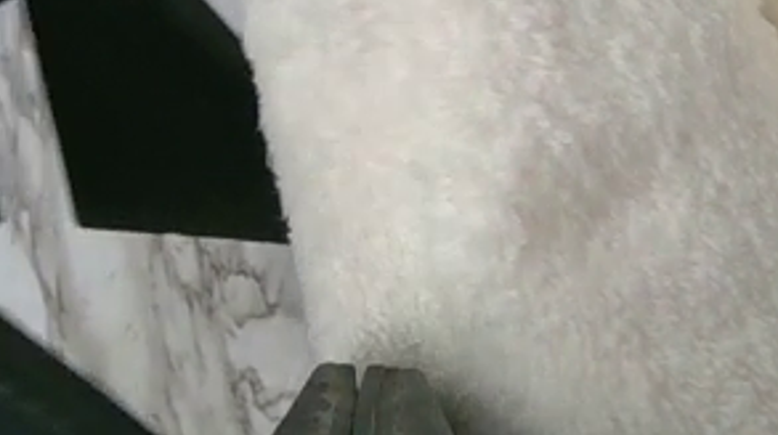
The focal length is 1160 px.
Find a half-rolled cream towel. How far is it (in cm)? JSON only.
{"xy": [582, 240], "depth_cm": 13.5}
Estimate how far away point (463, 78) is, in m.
0.141
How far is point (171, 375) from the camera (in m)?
0.349
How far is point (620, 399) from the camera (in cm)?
13.1
